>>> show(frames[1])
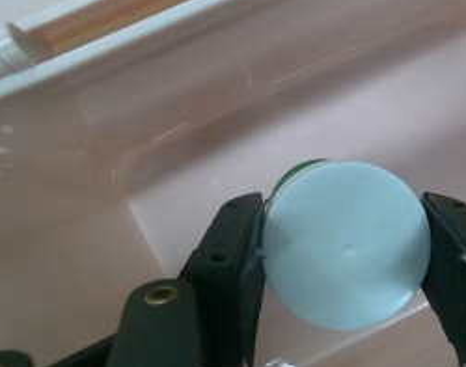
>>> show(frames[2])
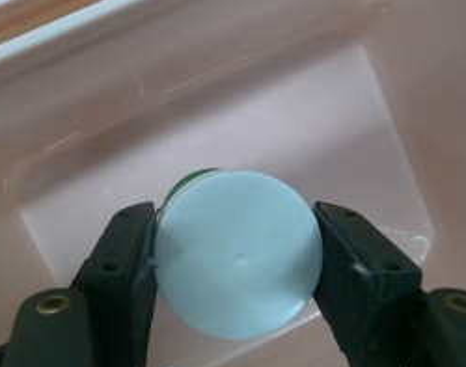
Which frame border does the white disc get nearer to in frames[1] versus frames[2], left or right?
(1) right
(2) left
1
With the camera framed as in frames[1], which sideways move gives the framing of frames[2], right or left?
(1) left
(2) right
2
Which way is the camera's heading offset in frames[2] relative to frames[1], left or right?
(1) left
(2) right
2
